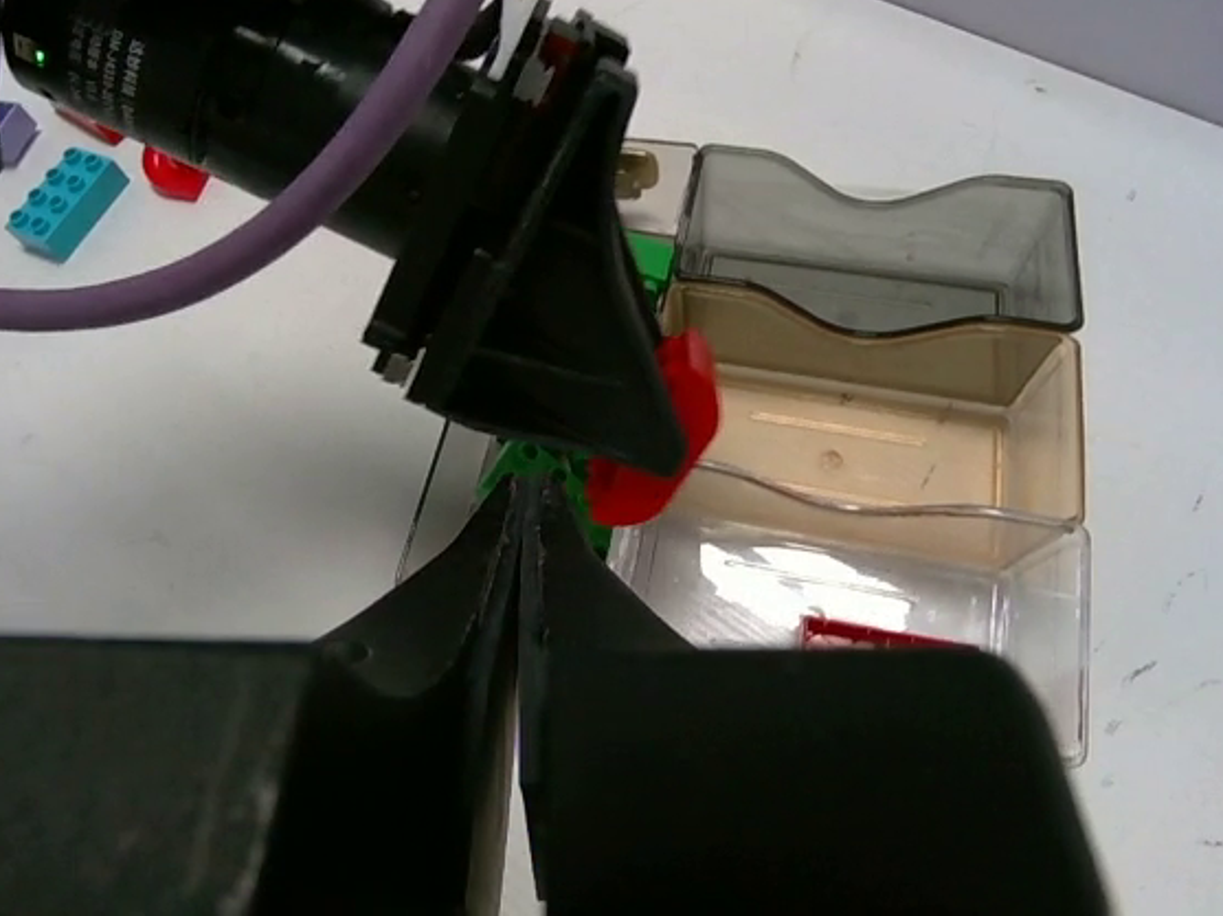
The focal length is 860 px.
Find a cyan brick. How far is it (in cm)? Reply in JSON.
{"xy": [66, 203], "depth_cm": 48.3}
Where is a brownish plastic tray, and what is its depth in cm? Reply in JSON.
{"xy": [1063, 400], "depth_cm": 32.5}
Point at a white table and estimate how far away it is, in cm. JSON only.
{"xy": [194, 433], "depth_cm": 42.8}
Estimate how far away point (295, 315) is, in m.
0.46
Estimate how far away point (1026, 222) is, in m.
0.38
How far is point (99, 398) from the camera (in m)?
0.44
